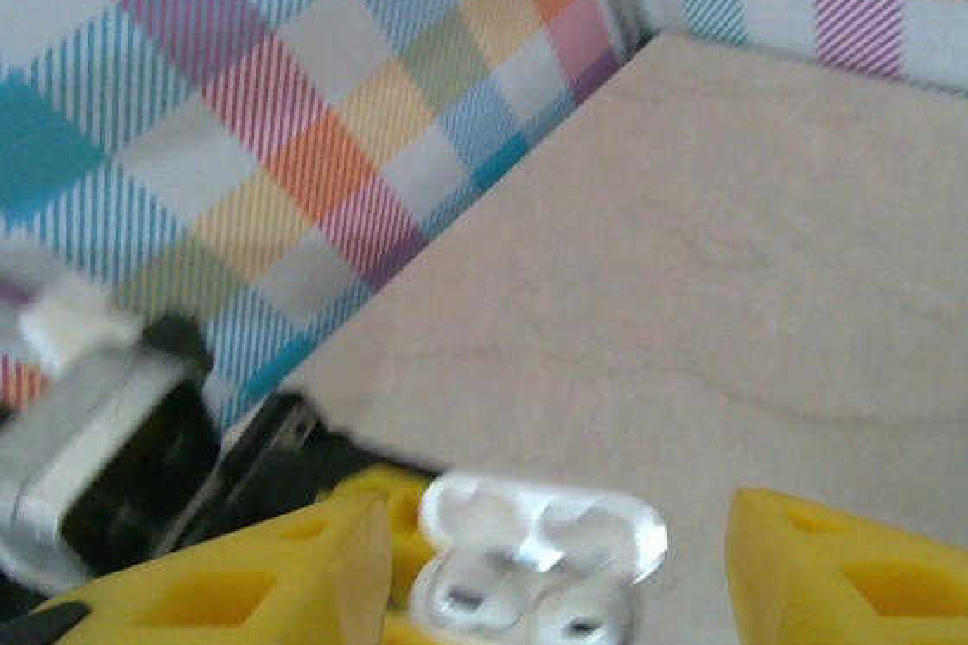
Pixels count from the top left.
Is the Euclidean distance from the gripper fingertips to the white charging case located at (605, 536) greater than 4 cm? (yes/no)
yes
If the gripper moves 6 cm forward, will its fingertips overshoot the white earbud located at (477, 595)? (yes/no)
yes
Say right or left: where is the white earbud relative to the gripper jaws in the photo?
left
which way vertically in the image should the gripper go to back away from the white earbud, down or up?
up
